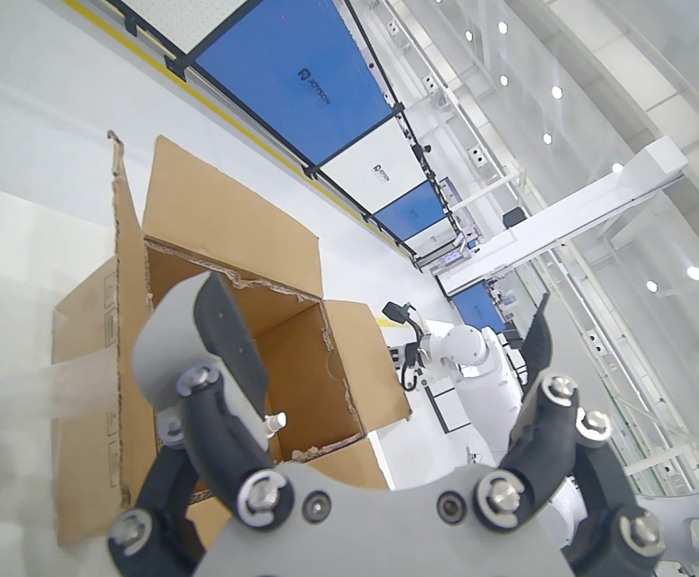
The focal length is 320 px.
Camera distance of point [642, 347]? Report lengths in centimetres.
540.5cm

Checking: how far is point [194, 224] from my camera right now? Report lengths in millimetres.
372mm

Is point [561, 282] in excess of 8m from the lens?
no

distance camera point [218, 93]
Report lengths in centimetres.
230.1cm

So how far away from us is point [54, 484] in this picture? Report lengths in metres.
0.292m

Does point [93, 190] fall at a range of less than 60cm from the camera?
no

